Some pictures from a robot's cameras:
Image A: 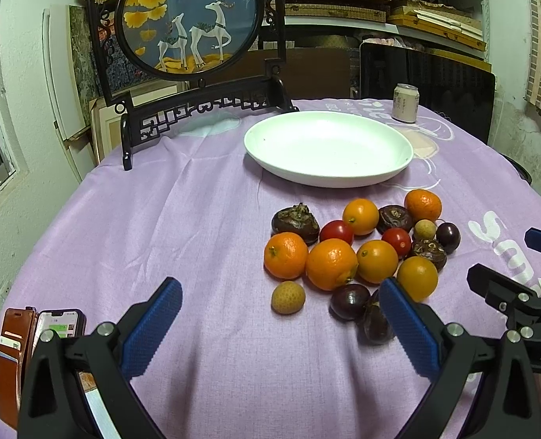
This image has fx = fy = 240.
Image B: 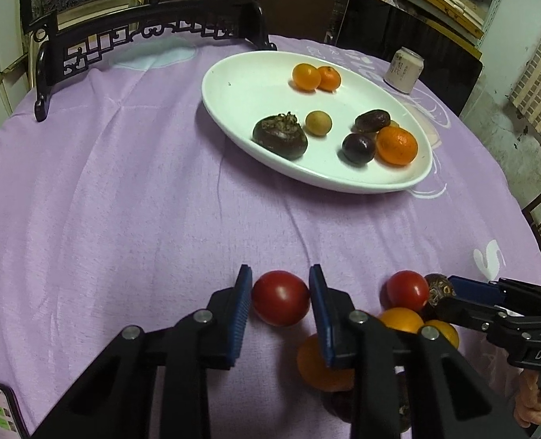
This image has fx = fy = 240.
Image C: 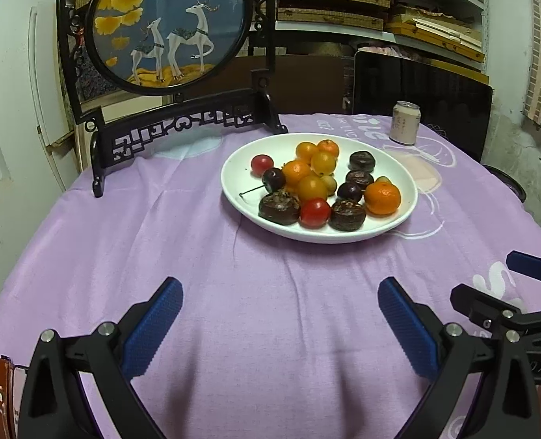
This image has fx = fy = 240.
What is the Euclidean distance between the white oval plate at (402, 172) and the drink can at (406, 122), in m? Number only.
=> 0.215
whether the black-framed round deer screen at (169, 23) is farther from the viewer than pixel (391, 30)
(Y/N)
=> N.
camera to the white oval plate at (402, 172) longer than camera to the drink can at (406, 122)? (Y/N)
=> N.
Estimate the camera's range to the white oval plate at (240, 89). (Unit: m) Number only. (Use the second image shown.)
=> 0.246
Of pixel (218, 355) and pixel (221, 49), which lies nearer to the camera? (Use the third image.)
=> pixel (218, 355)
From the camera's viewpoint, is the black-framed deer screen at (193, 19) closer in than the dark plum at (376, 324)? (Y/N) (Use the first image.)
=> N.
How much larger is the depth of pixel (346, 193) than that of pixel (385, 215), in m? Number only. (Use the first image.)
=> 0.059
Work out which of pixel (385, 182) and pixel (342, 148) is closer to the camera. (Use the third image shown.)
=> pixel (385, 182)
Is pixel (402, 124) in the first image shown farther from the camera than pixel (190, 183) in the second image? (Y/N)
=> Y.
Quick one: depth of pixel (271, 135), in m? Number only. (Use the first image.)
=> 0.403
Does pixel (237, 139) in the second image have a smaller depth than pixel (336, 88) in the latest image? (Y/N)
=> Y.
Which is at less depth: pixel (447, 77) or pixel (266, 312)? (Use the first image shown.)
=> pixel (266, 312)
